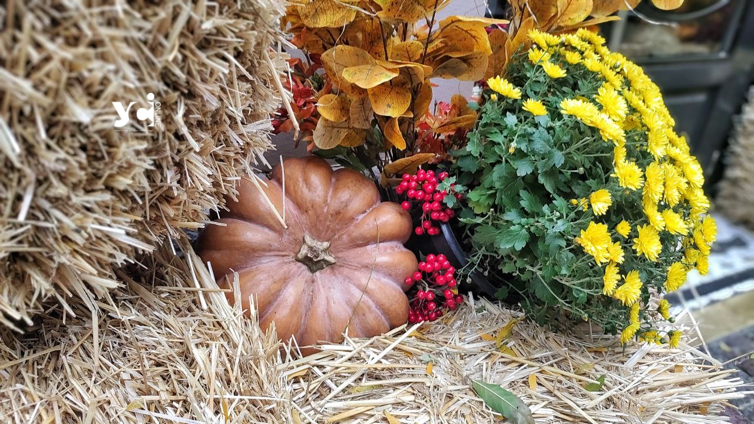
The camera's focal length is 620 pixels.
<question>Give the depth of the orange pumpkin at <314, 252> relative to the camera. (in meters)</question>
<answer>0.920 m</answer>
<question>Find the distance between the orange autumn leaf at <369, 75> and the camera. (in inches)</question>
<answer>33.3 in</answer>
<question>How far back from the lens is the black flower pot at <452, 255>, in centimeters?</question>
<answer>97.6 cm</answer>
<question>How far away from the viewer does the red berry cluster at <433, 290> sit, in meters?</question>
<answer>0.986 m</answer>
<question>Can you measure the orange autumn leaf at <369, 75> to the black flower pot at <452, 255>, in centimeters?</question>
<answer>31.4 cm</answer>
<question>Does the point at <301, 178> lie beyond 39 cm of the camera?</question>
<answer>yes</answer>
